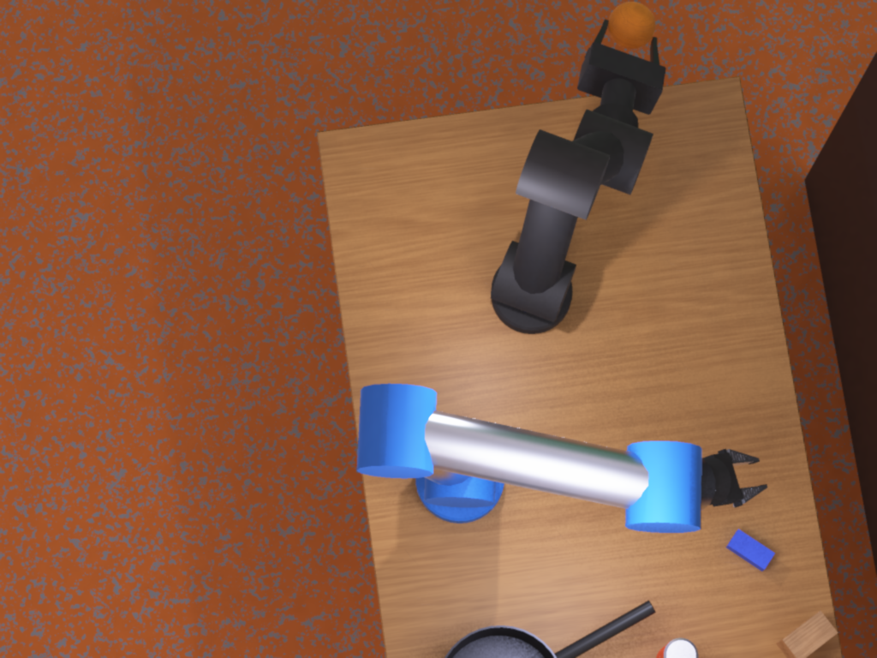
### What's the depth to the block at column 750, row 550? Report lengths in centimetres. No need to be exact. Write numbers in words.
Three hundred fifty-five centimetres

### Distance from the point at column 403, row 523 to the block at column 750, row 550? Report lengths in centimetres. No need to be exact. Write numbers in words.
Fifty-five centimetres

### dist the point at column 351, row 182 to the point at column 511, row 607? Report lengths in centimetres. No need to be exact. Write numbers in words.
Seventy-five centimetres

